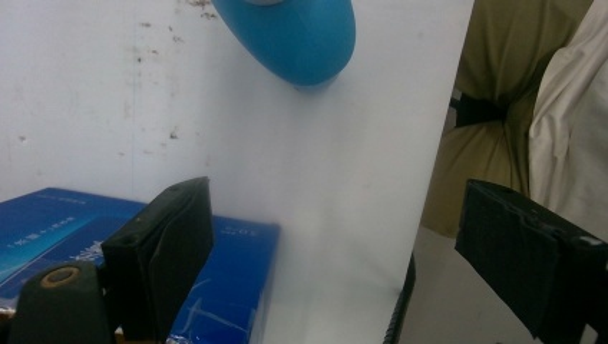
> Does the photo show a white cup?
no
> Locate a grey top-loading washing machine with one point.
The camera can't see the grey top-loading washing machine from here.
